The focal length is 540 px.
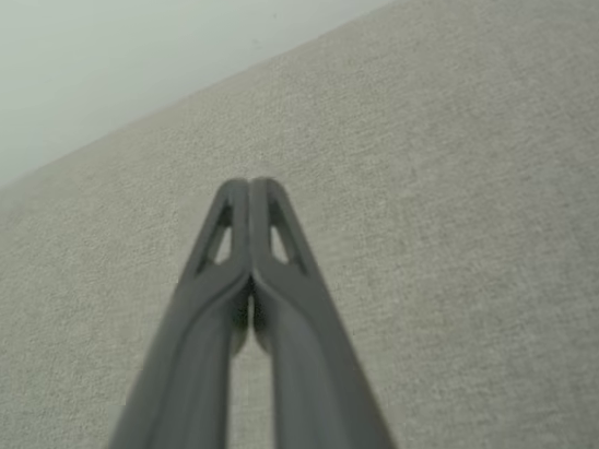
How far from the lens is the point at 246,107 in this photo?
0.415 m

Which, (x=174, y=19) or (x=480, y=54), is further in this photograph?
(x=174, y=19)

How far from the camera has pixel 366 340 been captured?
8.98 inches

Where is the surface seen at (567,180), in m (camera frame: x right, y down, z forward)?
(0.113, -0.019, 0.235)

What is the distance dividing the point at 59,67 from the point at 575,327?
2.288 feet

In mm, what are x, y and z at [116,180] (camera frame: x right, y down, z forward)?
(-152, -37, 430)

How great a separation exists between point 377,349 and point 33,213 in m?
0.368

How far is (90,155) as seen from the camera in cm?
51.2

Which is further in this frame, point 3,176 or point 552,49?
point 3,176

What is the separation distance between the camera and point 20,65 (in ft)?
2.254

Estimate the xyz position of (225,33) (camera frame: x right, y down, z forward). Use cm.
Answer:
(-9.4, -24.7, 65.9)

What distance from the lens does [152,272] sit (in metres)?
0.318

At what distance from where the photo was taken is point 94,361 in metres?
0.292

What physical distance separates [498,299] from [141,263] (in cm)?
20.7

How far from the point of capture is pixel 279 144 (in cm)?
34.9

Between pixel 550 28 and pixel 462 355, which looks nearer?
pixel 462 355

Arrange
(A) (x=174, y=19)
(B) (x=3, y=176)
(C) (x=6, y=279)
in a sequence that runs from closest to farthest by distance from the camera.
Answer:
(C) (x=6, y=279) < (A) (x=174, y=19) < (B) (x=3, y=176)

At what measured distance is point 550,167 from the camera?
0.243m

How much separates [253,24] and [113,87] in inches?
8.70

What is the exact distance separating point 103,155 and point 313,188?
278 mm

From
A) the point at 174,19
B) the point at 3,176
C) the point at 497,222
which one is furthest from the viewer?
the point at 3,176

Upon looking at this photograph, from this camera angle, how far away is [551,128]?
257 mm

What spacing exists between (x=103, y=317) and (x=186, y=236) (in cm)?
6.8
